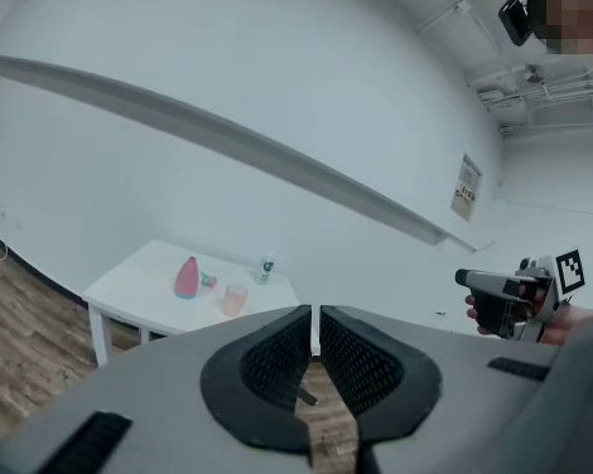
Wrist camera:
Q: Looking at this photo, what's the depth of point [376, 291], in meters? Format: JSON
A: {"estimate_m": 1.514}
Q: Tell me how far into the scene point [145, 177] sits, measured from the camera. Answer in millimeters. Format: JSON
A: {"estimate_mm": 934}
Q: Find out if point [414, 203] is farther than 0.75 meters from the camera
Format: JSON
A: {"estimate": true}
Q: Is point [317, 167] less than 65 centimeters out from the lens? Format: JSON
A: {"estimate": false}
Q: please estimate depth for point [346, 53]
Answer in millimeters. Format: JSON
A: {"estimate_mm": 843}
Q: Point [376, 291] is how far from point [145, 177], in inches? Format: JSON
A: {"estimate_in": 72.2}
